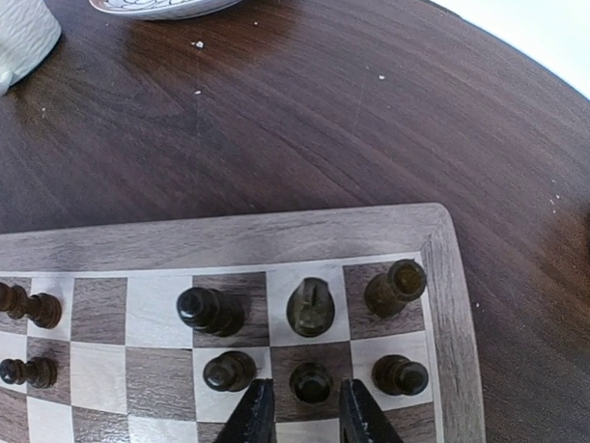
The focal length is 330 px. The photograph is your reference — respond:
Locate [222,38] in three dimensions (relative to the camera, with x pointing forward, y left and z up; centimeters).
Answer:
(22.2, 5.6, 14.1)

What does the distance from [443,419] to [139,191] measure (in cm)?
18.8

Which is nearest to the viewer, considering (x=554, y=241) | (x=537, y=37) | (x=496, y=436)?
(x=496, y=436)

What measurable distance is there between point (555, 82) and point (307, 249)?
27.5cm

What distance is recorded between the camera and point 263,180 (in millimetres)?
172

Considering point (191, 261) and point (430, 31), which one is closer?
point (191, 261)

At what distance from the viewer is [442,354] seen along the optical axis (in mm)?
114

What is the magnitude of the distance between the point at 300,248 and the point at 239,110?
10.5 centimetres

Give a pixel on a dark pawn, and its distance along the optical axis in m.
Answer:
(311,381), 0.098 m

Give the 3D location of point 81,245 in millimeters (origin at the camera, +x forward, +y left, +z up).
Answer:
(135, 103, -12)

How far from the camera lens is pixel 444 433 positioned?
101 mm

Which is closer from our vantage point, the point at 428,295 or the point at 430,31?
the point at 428,295

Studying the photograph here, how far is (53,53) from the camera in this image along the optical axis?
0.775 ft

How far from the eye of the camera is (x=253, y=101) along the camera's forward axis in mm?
194

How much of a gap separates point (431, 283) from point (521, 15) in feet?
0.916

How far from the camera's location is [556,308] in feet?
0.460

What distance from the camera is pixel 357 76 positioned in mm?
202

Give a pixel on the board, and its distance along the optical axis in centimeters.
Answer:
(229, 237), 13.5 centimeters

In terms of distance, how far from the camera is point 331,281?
127 mm
